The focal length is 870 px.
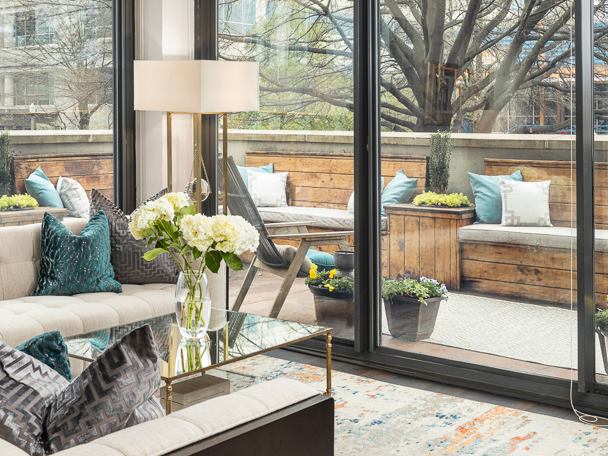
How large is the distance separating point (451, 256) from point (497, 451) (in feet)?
3.73

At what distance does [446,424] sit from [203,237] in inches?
52.7

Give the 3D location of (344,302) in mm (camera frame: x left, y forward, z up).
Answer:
(-207, 4665, -378)

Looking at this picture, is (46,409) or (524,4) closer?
(46,409)

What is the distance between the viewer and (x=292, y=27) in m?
4.68

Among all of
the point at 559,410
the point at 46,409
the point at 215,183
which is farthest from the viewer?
the point at 215,183

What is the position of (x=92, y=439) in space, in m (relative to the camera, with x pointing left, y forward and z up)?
(0.36, 1.52, -0.36)

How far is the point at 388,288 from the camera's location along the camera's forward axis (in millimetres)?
4529

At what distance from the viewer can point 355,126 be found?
4483 millimetres

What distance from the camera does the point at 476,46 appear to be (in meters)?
4.09

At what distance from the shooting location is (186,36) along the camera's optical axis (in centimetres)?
502

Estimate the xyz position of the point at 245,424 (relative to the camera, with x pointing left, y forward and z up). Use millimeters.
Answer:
(109, 1612, -349)

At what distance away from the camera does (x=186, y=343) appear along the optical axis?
10.1 ft

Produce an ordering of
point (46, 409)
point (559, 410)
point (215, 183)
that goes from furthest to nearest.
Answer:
point (215, 183) > point (559, 410) > point (46, 409)

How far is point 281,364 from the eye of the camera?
4493 mm

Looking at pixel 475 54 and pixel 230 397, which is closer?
pixel 230 397

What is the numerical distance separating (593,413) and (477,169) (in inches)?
45.8

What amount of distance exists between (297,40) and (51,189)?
156cm

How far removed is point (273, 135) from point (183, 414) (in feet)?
10.9

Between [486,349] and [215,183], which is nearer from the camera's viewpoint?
[486,349]

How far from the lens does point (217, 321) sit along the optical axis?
10.7 ft

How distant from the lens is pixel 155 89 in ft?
14.2

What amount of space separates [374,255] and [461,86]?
981 mm
